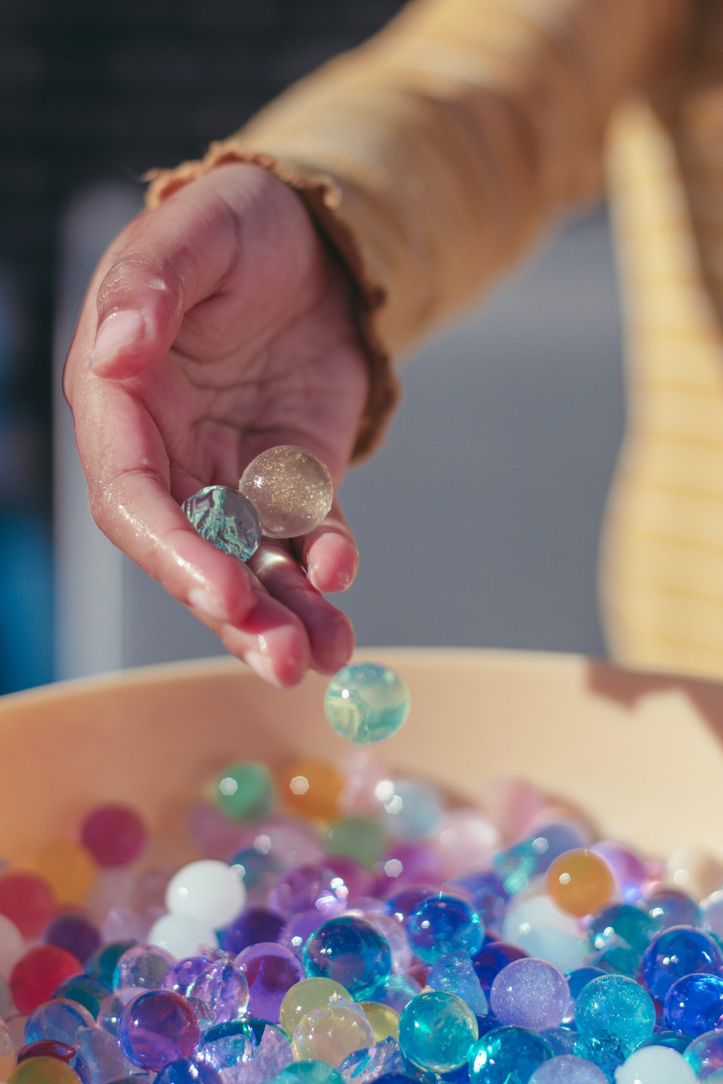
Prompt: Now determine: the orange water bead at (580, 883) or the purple water bead at (158, 1029), which is farther from the camera?
[A] the orange water bead [B] the purple water bead
Response: [A] the orange water bead

Prompt: How much distance separates the camera from the white water bead at (206, 892)?
[A] 30cm [B] 57cm [C] 108cm
Response: [A] 30cm

Prompt: From where this photo was taken, how far away is the blue water bead at (349, 956)?
[A] 27cm [B] 10cm [C] 45cm [D] 17cm
Response: [A] 27cm

Prompt: What's the depth of the clear water bead at (289, 490) in this frame?
[A] 47cm [B] 27cm [C] 81cm
Response: [B] 27cm

Prompt: I need the actual distance from the white water bead at (206, 892) to the blue water bead at (349, 956), not the on-screen one.
[A] 7cm [B] 4cm
Response: [B] 4cm

Prompt: From this vantage point, how far off is the green water bead at (367, 703)?
[A] 29cm [B] 101cm [C] 54cm [D] 190cm
Response: [A] 29cm

Prompt: The spot at pixel (425, 811): less than 80cm from camera?
[A] No [B] Yes
Response: [B] Yes

Prompt: Using depth, how far is the spot at pixel (268, 497) from the purple water bead at (158, 1029)?
[A] 23cm [B] 9cm [C] 15cm [D] 37cm
Response: [B] 9cm

